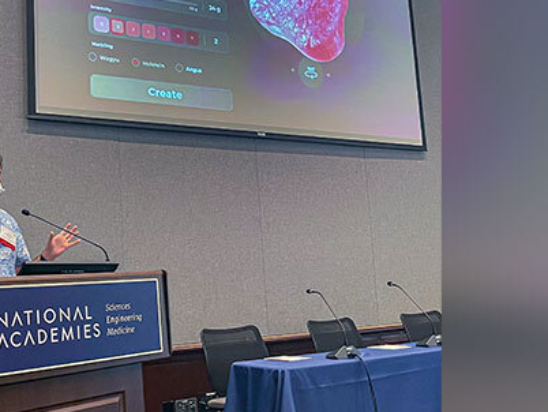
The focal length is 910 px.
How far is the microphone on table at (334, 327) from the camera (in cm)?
402.0
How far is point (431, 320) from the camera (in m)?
4.592
